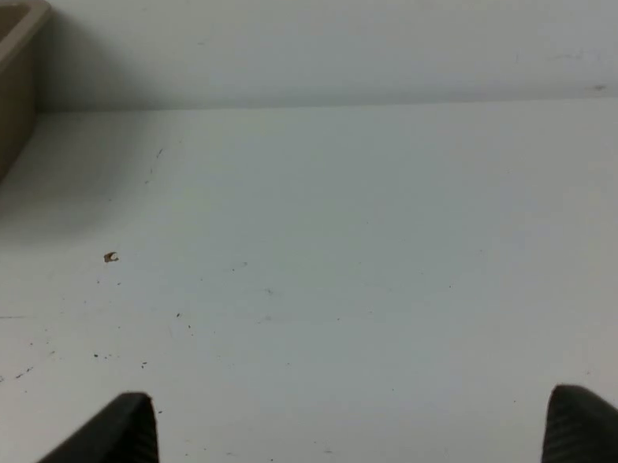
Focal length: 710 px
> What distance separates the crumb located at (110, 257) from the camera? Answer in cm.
43.0
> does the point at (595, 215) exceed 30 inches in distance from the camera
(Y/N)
N.
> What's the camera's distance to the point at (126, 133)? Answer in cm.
57.6
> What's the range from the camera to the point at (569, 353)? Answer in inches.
13.4
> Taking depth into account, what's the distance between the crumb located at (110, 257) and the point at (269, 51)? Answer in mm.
234
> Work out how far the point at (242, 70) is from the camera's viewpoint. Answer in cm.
58.9
